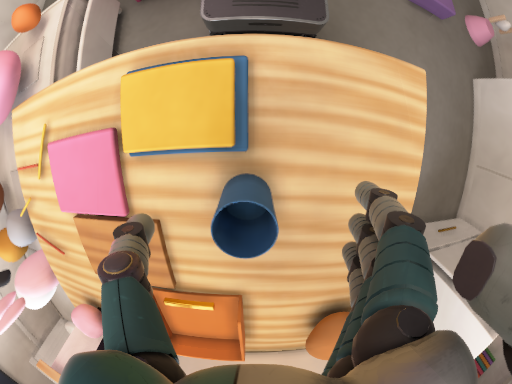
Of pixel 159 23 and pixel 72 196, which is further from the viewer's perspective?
pixel 159 23

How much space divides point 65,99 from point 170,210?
1.224 feet

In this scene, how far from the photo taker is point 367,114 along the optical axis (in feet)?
1.034

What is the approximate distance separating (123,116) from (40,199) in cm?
45.0

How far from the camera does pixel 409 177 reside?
1.169ft

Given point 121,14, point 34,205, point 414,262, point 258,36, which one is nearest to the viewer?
point 414,262

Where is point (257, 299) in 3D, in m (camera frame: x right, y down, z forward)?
(0.004, 0.266, 0.453)

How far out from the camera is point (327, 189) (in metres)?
0.362

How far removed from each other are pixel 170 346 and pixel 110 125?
15.60 inches

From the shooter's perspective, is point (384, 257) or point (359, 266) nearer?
point (384, 257)

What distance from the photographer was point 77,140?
29.3 cm

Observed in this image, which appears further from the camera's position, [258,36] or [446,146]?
[446,146]

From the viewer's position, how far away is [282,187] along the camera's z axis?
1.177 feet

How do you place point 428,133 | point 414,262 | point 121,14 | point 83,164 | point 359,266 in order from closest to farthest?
point 414,262, point 359,266, point 83,164, point 121,14, point 428,133

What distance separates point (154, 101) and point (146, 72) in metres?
0.054

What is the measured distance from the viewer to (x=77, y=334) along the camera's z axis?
1.476ft

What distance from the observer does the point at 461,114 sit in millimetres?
938

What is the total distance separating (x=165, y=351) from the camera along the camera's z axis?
0.215 feet

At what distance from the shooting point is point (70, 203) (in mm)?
338

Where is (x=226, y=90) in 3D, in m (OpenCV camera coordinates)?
(-0.043, -0.149, 0.270)

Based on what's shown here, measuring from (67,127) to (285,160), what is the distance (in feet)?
1.603

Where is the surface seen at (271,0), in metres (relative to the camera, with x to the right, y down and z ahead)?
(0.063, -0.775, 0.559)

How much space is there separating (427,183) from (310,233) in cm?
138.2
